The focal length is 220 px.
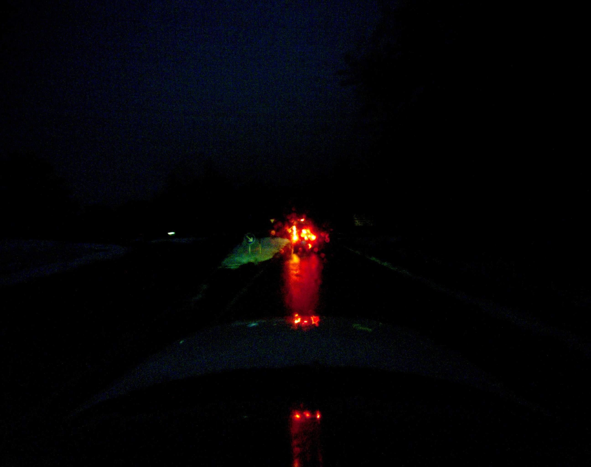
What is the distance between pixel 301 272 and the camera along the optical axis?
8.06m

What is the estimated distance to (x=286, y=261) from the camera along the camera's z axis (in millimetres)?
10756

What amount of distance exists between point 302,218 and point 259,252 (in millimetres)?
15839

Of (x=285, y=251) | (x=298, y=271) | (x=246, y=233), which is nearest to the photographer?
(x=298, y=271)

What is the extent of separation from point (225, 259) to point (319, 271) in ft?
18.3

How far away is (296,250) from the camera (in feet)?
52.2

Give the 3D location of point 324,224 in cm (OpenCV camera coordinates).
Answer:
(804, -244, 7046)

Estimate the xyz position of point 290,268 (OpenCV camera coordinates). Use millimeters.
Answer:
(-381, 1438, 8805)

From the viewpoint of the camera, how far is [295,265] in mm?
9773

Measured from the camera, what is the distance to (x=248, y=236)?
11943mm

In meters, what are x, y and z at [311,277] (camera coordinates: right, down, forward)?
(0.40, 1.45, 7.21)

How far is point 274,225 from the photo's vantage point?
109 ft

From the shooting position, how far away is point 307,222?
2841cm

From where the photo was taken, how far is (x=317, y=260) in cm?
1087

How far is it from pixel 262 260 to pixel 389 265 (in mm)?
6094

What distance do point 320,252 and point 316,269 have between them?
6946 mm

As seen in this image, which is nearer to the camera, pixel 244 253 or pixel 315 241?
pixel 244 253

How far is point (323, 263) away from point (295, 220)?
1865 cm

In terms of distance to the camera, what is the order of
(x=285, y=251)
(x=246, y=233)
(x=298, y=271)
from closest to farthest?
(x=298, y=271) < (x=246, y=233) < (x=285, y=251)

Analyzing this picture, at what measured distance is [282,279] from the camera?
22.9 ft

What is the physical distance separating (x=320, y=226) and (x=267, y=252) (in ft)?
189
